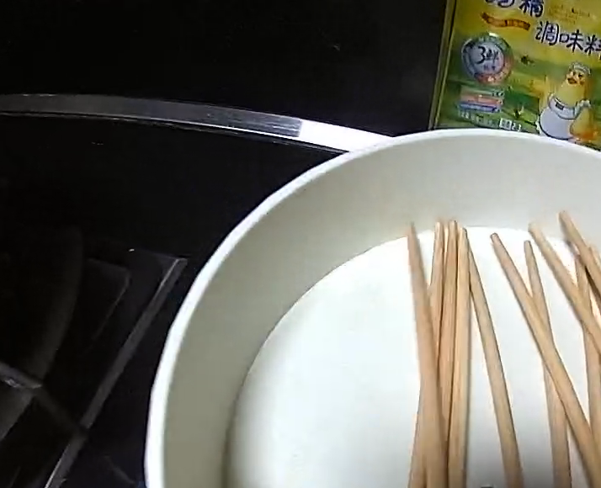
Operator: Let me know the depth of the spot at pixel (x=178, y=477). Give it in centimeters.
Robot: 14 centimeters.
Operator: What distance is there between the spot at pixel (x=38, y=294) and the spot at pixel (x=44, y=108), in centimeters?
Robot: 28 centimeters.
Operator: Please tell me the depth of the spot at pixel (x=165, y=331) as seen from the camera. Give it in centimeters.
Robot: 26 centimeters.
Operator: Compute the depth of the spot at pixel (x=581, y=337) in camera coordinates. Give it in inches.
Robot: 9 inches.
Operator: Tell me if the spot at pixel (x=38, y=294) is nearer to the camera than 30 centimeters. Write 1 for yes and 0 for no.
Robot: 1
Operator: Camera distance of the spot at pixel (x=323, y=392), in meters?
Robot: 0.20 meters.
